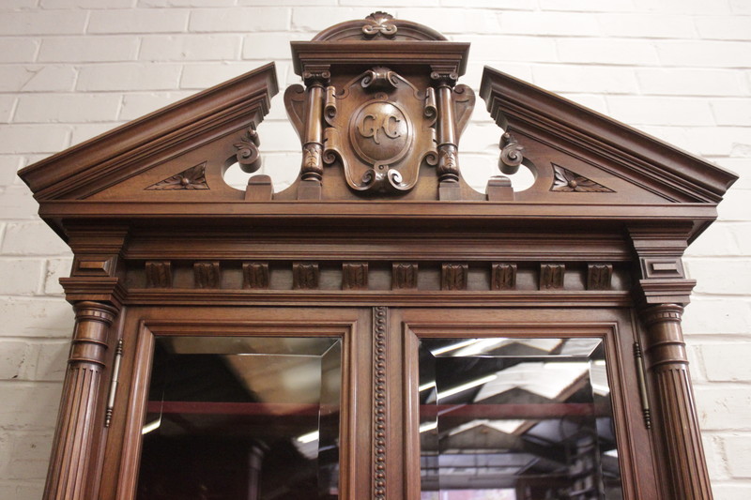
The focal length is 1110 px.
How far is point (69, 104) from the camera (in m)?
3.074
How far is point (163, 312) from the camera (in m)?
2.205
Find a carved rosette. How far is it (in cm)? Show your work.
Pixel: (574, 182)
Endpoints: (554, 176), (614, 191)
Size in pixels = √((614 - 554)² + (191 - 176)²) = 62 px
Real size ≈ 12.7 cm
Distance from the camera = focal length × real size / size in pixels = 1110 × 12.7 / 62 = 227.4 cm
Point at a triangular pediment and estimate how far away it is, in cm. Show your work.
Pixel: (375, 148)
Endpoints: (31, 165), (735, 176)
Size in pixels = √((735 - 31)² + (176 - 165)²) = 704 px
Real size ≈ 144.6 cm
Distance from the camera = focal length × real size / size in pixels = 1110 × 144.6 / 704 = 228.0 cm
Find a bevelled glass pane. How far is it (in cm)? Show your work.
Pixel: (516, 420)
Endpoints: (421, 407), (614, 433)
Size in pixels = √((614 - 421)² + (433 - 407)²) = 195 px
Real size ≈ 37.2 cm
Distance from the camera = focal length × real size / size in pixels = 1110 × 37.2 / 195 = 211.8 cm
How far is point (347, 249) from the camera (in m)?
2.211
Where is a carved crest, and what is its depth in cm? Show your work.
Pixel: (380, 131)
Endpoints: (371, 69), (390, 191)
Size in pixels = √((390 - 371)² + (191 - 69)²) = 123 px
Real size ≈ 25.6 cm
Distance from the camera = focal length × real size / size in pixels = 1110 × 25.6 / 123 = 231.0 cm
